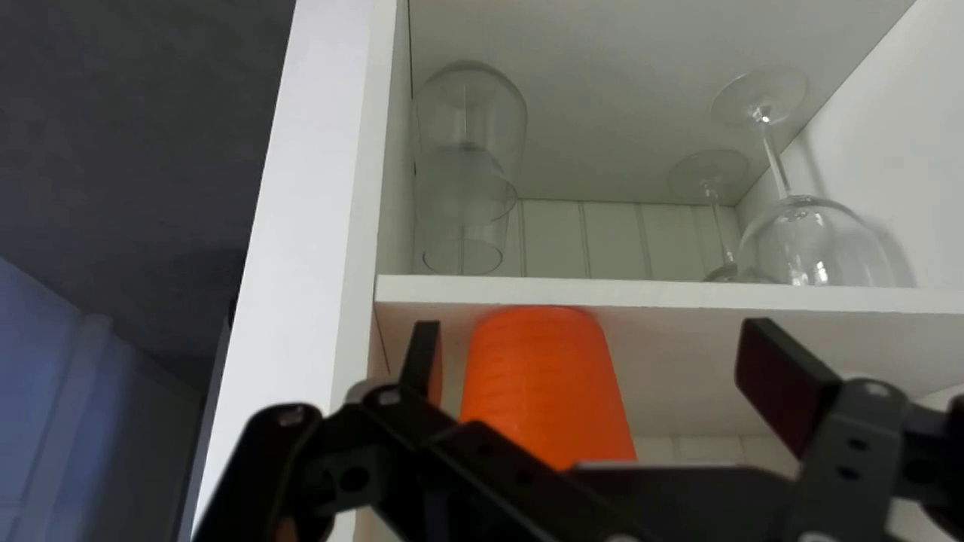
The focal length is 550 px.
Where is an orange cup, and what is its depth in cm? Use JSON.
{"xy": [547, 385], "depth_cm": 19.6}
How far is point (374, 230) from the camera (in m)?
0.231
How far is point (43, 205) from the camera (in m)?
2.644
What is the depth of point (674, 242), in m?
0.572
